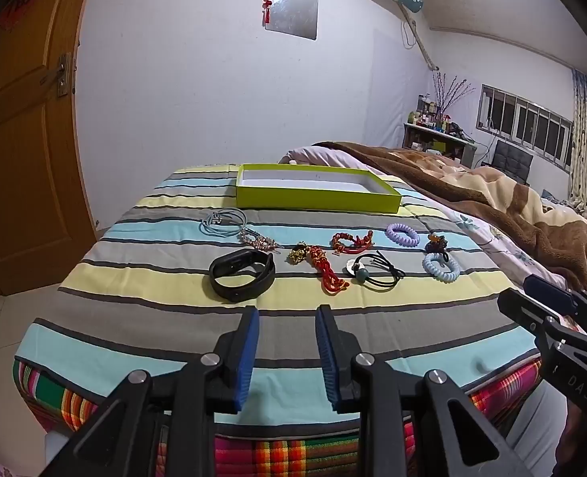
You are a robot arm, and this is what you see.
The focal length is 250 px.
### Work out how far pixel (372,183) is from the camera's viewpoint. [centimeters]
Roughly 50.2 centimeters

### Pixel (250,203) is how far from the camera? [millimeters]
Roughly 366 millimeters

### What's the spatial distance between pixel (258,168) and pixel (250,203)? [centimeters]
Roughly 15.1 centimeters

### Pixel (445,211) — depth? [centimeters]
Roughly 56.6 centimeters

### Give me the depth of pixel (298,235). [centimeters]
Roughly 31.1 centimeters

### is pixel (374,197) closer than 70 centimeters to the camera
Yes

